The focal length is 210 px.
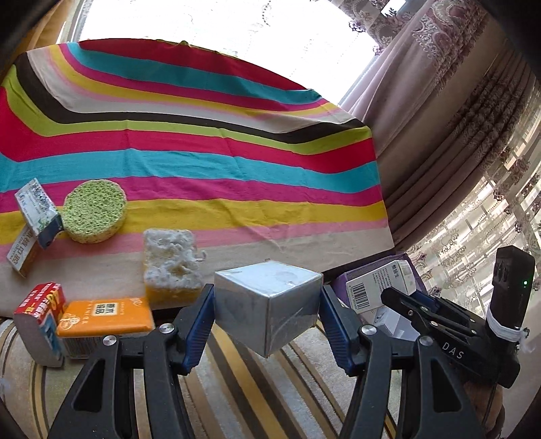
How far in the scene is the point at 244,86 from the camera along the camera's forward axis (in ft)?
1.66

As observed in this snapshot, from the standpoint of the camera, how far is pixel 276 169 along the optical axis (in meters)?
0.39

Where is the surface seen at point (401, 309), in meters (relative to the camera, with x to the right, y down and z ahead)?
(0.122, 0.069, 0.151)

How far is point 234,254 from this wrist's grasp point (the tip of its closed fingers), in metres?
0.10

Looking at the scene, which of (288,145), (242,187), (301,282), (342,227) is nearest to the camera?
(301,282)

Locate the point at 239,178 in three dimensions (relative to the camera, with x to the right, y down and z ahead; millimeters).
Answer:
(-42, -86, 313)

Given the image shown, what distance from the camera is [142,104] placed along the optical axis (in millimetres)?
333

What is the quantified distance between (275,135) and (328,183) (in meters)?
0.19

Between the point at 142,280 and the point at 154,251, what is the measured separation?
34mm

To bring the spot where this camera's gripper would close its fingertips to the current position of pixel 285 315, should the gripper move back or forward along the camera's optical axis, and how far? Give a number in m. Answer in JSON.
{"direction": "back", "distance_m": 0.043}

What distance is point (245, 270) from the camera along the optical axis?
0.10m

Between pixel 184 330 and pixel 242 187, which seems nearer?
pixel 184 330

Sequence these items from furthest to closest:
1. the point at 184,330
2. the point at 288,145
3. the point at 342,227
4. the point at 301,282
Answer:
the point at 288,145
the point at 342,227
the point at 301,282
the point at 184,330

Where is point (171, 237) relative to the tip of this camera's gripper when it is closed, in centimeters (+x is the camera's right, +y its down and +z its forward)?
(-8.3, -3.1, 4.0)

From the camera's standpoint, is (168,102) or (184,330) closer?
(184,330)

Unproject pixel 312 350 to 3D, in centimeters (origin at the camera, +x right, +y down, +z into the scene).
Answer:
(3.6, 9.2, 14.4)

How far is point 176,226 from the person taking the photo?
0.21 meters

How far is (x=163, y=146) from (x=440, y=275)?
129.4 centimetres

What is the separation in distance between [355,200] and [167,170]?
0.42 m

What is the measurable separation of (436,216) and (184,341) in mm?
1140

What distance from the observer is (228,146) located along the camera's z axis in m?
0.36

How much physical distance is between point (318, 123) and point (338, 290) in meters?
0.45

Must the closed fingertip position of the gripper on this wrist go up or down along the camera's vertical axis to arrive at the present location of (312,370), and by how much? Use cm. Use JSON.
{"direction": "down", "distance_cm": 6.5}

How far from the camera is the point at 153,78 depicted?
37.2cm

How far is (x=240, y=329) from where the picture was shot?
9.1 centimetres

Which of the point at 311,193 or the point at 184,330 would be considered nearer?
the point at 184,330

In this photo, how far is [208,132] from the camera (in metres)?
0.36
